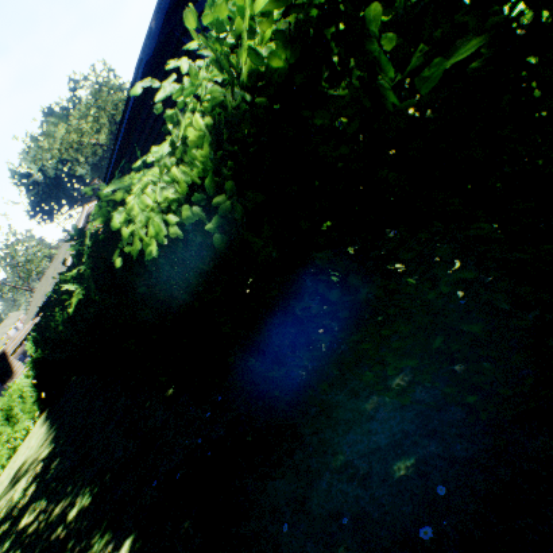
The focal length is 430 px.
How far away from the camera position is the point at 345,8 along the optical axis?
3.49 ft

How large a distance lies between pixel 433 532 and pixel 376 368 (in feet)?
4.35

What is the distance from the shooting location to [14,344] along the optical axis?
3241 centimetres

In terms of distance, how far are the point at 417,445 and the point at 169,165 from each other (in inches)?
111

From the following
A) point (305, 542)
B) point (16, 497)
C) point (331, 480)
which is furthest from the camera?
point (16, 497)

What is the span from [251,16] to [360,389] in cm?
367

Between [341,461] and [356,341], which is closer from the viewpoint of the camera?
[356,341]

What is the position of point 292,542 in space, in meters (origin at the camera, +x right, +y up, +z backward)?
(0.13, -2.35, -3.75)

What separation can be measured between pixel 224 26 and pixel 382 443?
337 cm

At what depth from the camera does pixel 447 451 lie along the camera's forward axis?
10.7 ft

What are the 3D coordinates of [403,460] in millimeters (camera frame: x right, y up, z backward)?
(992, -1463, -3478)

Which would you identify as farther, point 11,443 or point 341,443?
point 11,443

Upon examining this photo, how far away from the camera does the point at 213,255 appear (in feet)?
10.4

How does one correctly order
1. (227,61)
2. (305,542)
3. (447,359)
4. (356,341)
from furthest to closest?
(305,542) > (356,341) > (447,359) > (227,61)

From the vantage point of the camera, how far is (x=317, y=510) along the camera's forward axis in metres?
3.78

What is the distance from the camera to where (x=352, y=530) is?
3389mm

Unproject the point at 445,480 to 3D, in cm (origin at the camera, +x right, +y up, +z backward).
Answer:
(117, -144, -311)

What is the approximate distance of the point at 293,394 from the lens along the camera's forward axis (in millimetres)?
5271

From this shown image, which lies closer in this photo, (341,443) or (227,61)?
(227,61)

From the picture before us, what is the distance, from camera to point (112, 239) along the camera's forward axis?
3467 millimetres

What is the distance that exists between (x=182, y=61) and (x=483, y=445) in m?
3.12

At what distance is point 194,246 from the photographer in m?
3.17

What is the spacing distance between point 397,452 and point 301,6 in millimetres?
3277
